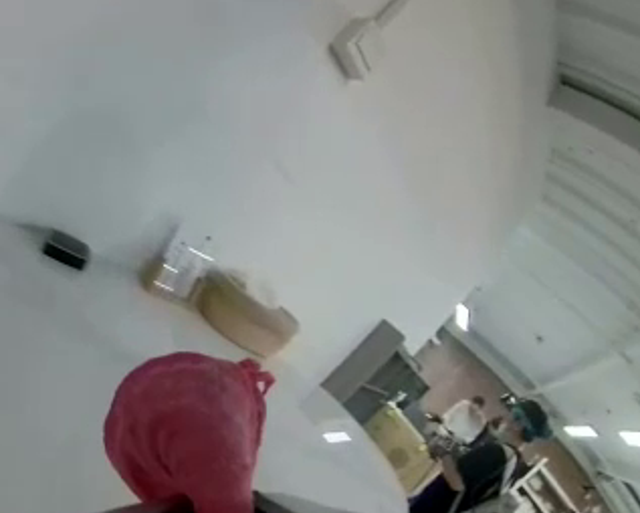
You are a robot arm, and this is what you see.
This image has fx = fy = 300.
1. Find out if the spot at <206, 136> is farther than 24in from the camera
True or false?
false
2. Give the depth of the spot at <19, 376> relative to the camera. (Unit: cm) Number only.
13.9
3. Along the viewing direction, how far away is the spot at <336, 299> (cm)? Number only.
99.2
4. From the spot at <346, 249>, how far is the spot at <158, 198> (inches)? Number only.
21.4
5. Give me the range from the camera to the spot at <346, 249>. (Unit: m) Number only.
0.884
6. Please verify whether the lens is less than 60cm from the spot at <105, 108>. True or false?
true
